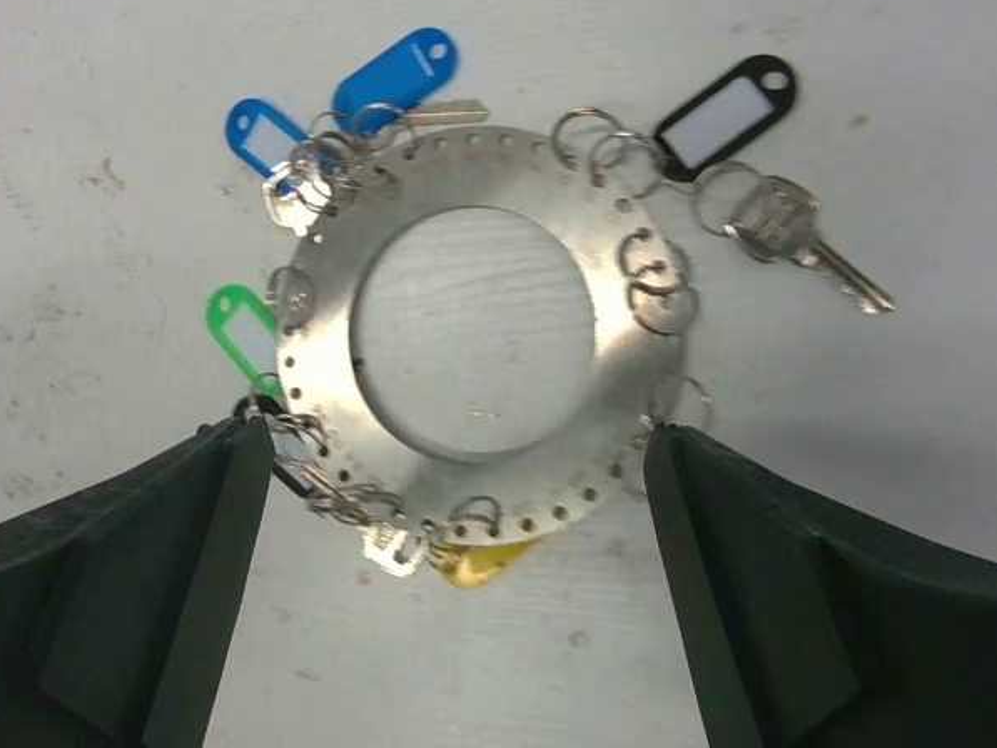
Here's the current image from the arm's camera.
From the camera's view, which of the two is not the rightmost: the silver key at column 777, row 237 or the green tag at column 241, row 318?
=> The green tag.
Suppose a half-photo thumbnail must include the green tag at column 241, row 318. Which half, left or right, should it show?
=> Left.
Between the silver key at column 777, row 237 and the blue-tagged key at column 403, row 75, which has the larger pixel column number, counting from the image's left edge: the blue-tagged key at column 403, row 75 or the silver key at column 777, row 237?
=> The silver key.
